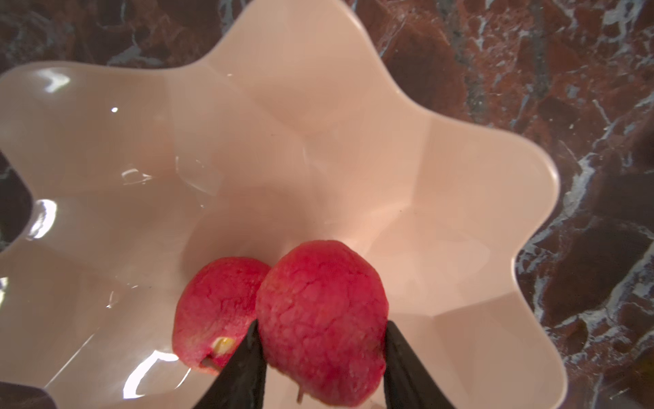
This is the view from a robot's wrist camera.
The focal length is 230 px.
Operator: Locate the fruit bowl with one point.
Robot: (319, 142)
